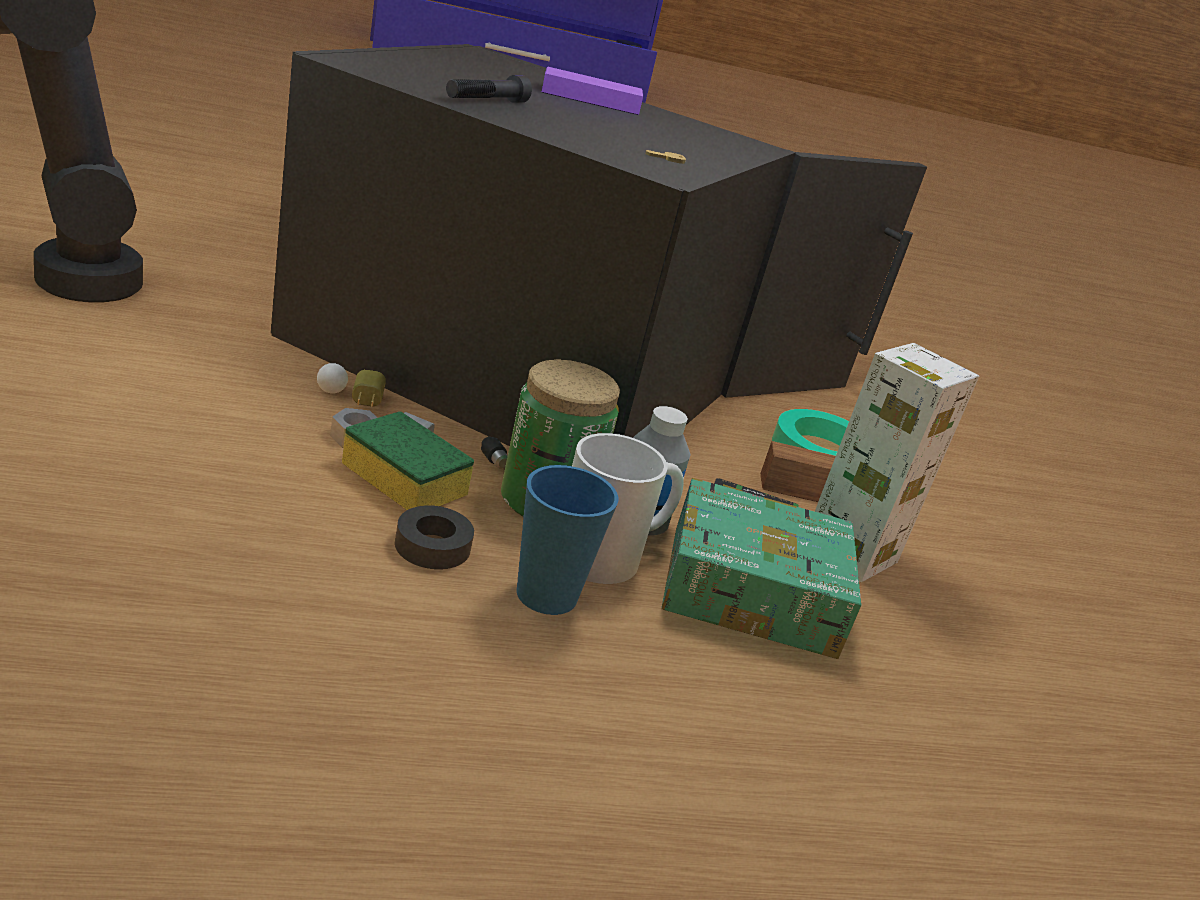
At what distance from the camera does the cup near column 561, row 535 appear in centimeters? Reply in plain English. The distance between the lens and the cup near column 561, row 535 is 76.0 centimetres.
The block near column 592, row 90: how much farther than the jar near column 556, row 420 in centimeters? Reply in plain English. Taking the jar near column 556, row 420 as the reference, the block near column 592, row 90 is farther away by 21.2 centimetres.
What's the z-distance of the ball near column 332, row 378 from the camera in centimeters? Reply in plain English. The range from the camera to the ball near column 332, row 378 is 101.1 centimetres.
Depth of the point at column 552, row 515 from the viewer in centimeters? Reply in plain English. The point at column 552, row 515 sits 75.3 centimetres from the camera.
